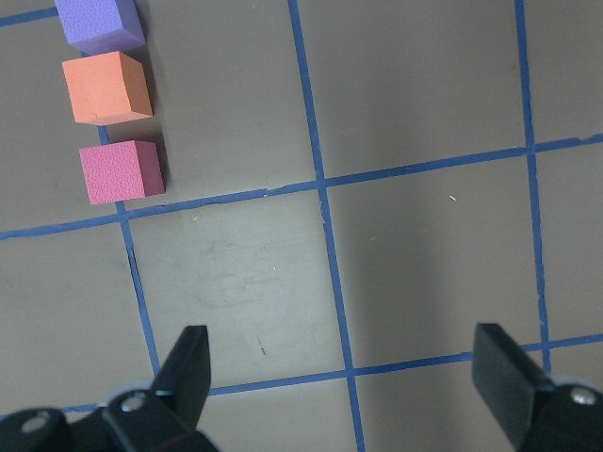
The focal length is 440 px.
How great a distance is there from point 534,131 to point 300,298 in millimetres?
334

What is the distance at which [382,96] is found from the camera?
49.8 cm

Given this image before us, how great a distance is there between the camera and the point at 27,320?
1.821 ft

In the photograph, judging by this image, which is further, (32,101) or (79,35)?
(32,101)

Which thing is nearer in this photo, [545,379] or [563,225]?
[545,379]

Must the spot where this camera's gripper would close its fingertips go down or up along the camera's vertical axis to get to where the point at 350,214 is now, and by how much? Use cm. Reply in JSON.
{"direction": "up", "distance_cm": 5.1}

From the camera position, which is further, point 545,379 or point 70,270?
point 70,270

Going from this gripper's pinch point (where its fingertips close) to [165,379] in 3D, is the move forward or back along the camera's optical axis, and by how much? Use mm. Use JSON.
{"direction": "back", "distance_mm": 48}

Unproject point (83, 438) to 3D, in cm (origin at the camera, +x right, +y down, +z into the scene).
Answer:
(-4.9, 4.7, 9.5)

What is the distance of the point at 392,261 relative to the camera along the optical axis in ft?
1.738

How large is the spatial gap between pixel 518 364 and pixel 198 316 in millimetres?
481

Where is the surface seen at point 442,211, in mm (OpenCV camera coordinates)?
(156, -16, 518)

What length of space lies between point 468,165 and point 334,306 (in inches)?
9.06

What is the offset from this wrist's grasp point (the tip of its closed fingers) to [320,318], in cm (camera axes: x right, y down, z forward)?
(0.3, 7.8, 38.5)

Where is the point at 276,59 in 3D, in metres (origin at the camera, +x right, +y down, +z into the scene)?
(-0.037, -0.186, 0.495)

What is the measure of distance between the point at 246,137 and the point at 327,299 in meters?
0.217

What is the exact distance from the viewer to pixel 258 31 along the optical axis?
49.1cm

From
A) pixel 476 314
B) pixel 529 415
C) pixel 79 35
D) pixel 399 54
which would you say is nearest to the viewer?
pixel 529 415

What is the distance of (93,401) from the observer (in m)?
0.571

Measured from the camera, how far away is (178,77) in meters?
0.502

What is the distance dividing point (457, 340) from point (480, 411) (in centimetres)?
10.3

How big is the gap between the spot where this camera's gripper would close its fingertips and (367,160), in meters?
0.373

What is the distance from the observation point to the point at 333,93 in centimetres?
50.0

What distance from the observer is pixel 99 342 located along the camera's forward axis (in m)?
0.557

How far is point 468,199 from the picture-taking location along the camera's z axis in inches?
20.26

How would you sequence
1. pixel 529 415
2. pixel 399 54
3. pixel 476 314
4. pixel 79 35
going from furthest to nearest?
pixel 476 314
pixel 399 54
pixel 79 35
pixel 529 415

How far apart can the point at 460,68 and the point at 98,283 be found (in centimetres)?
49.9
